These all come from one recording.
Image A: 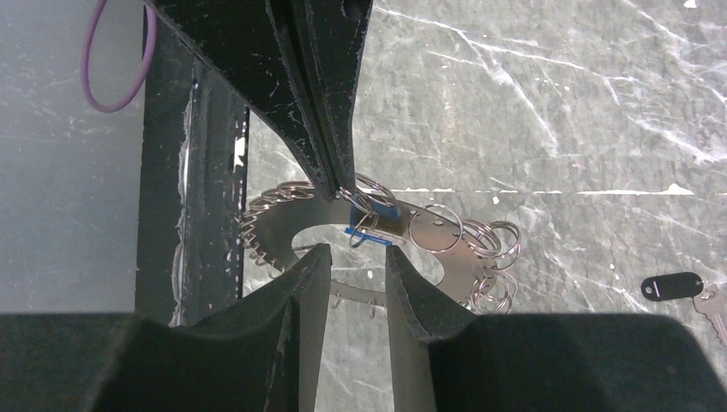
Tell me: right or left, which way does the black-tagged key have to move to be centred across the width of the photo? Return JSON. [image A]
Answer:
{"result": "left"}
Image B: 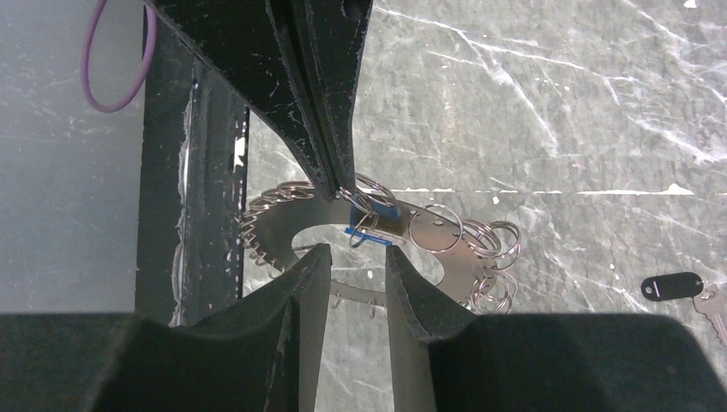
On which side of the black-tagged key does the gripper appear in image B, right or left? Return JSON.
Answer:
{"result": "left"}
